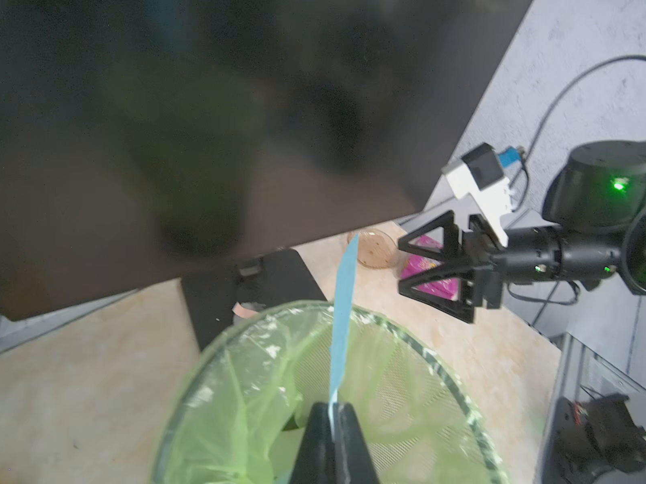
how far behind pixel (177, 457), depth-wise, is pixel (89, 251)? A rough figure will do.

About 98 millimetres

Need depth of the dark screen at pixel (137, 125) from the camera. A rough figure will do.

About 213 millimetres

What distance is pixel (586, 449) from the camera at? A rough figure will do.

About 434 millimetres

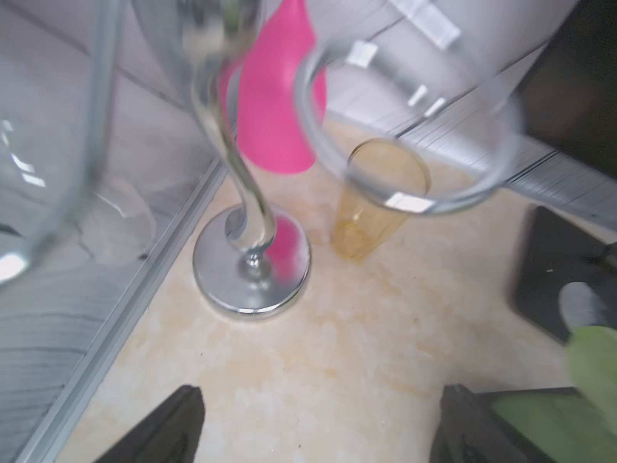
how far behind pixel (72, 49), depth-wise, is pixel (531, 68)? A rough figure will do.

About 42 millimetres

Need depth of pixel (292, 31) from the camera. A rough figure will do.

About 153 millimetres

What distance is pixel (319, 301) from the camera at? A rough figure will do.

About 317 millimetres

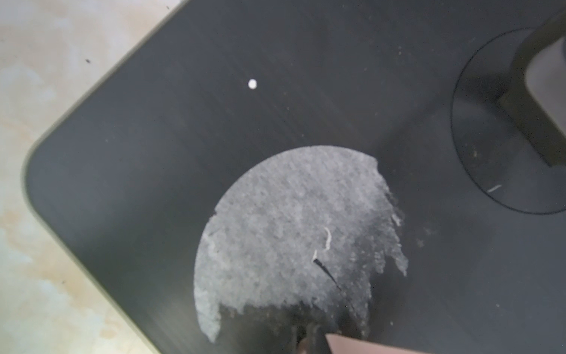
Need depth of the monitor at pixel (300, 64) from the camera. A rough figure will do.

About 105 millimetres

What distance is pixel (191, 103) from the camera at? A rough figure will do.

About 109 millimetres

